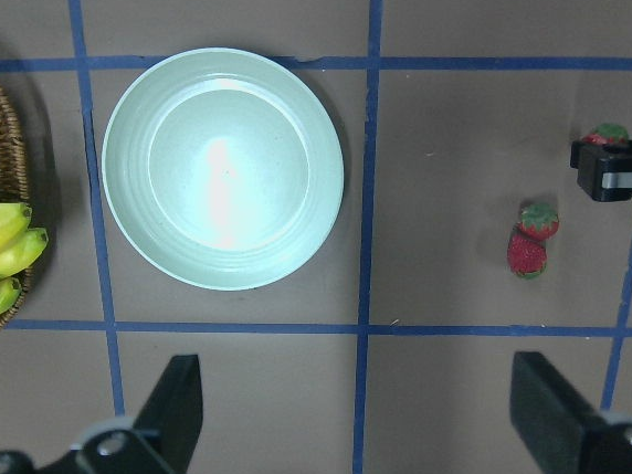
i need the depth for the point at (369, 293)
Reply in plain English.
The distance between the camera and the point at (369, 293) comes out to 47.6 cm.

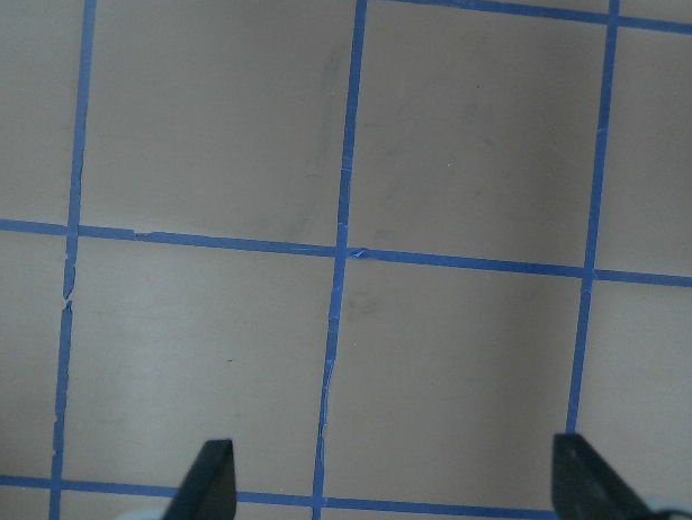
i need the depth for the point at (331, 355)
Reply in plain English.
The distance between the camera and the point at (331, 355) comes out to 48.5 cm.

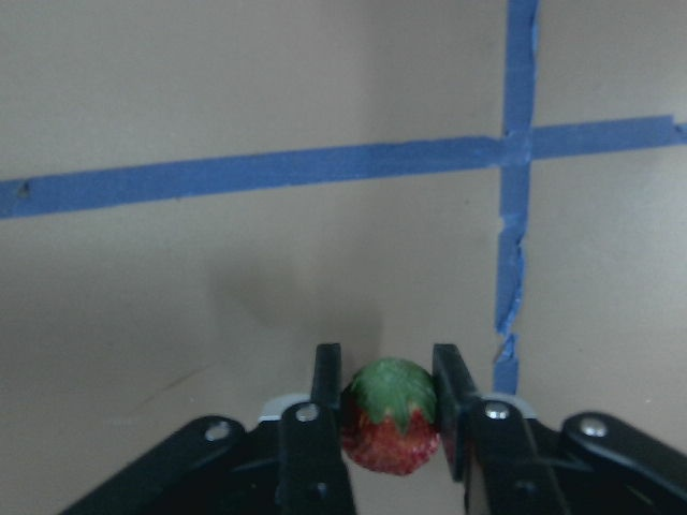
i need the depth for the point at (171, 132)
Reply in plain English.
The distance between the camera and the point at (171, 132) comes out to 13.2 cm.

